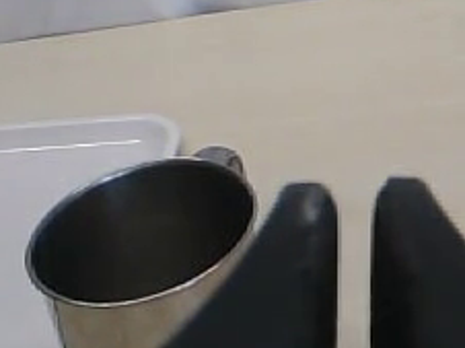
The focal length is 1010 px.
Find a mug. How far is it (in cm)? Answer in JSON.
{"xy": [130, 254], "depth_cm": 40.8}
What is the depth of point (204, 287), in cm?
33.8
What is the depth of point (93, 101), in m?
0.634
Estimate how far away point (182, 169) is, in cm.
40.0
